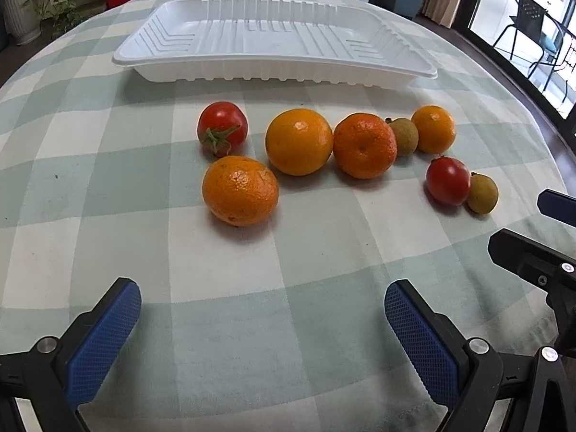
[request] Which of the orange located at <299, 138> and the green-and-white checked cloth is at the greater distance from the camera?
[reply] The orange
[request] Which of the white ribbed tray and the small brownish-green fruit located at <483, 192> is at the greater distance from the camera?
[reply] The white ribbed tray
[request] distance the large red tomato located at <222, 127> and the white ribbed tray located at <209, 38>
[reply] 0.192 metres
